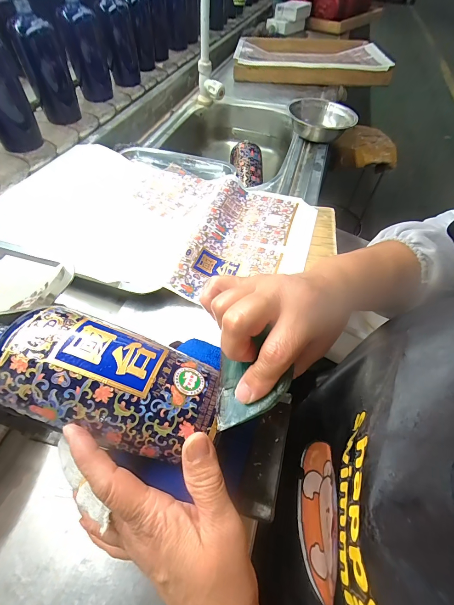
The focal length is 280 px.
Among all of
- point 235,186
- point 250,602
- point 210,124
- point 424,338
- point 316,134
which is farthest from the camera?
point 210,124

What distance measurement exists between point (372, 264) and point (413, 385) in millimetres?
118

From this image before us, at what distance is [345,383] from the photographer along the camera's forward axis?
0.26m

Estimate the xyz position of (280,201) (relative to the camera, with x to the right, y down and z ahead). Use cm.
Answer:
(9.8, -18.7, 52.3)

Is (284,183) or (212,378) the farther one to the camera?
(284,183)

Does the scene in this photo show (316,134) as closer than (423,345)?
No

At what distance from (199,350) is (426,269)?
0.23 m

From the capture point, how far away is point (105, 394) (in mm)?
188

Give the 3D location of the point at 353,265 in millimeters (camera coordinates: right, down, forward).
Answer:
(113, -33, 251)

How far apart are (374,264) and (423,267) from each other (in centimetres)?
5.9

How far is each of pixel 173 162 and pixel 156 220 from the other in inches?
7.12

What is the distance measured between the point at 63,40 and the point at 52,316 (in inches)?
32.48

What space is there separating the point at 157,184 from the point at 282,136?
0.52 metres

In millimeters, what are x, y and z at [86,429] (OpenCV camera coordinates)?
(-92, 83, 190)

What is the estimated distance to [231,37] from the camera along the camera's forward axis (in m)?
1.41

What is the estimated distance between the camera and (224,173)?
1.809ft

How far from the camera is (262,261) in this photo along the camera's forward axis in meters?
0.43

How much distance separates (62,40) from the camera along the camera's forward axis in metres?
0.68

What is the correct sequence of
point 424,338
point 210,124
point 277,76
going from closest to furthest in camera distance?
1. point 424,338
2. point 210,124
3. point 277,76

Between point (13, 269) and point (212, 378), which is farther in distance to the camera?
point (13, 269)

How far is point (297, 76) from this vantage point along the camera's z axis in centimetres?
95.6

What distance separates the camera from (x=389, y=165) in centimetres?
124.6

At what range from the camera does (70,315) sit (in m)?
0.22
